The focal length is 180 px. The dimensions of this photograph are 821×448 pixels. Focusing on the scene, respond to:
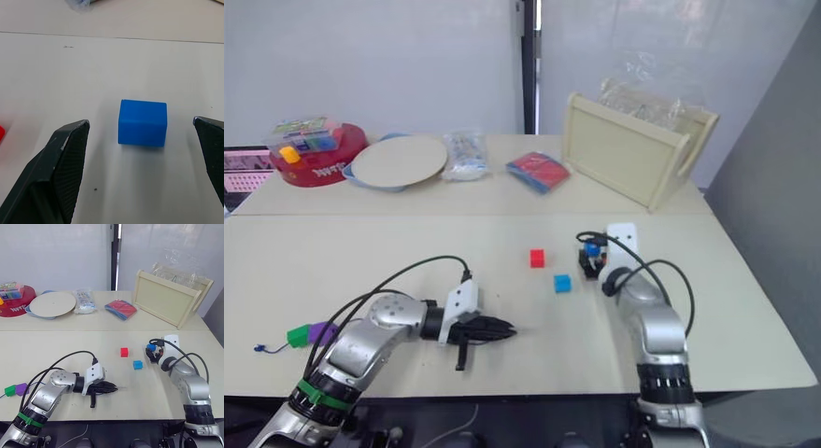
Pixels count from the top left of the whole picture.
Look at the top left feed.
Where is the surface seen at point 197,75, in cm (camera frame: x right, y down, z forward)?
(7.9, -3.3, 16.2)

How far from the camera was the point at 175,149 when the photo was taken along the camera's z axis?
0.393ft

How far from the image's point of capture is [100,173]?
11.5cm

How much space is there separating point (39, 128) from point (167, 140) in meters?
0.094

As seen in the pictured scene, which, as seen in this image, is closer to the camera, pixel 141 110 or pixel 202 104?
pixel 141 110

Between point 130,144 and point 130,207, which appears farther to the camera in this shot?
point 130,144

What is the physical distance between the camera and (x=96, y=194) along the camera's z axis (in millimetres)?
108

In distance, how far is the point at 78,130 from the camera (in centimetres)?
8.2

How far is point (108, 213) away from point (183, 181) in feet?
0.155

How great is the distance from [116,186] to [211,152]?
0.058 metres

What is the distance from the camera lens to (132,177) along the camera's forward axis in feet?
0.369

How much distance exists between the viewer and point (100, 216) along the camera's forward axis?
0.101 metres

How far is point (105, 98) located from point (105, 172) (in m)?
0.060

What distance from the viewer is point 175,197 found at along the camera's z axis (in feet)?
0.335

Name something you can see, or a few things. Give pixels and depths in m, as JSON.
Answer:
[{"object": "dark blue block", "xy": [142, 122], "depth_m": 0.106}]

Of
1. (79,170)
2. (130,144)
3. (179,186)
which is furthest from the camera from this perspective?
(130,144)

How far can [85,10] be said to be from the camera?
0.244m

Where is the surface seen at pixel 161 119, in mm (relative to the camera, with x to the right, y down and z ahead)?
(29, 5, 106)
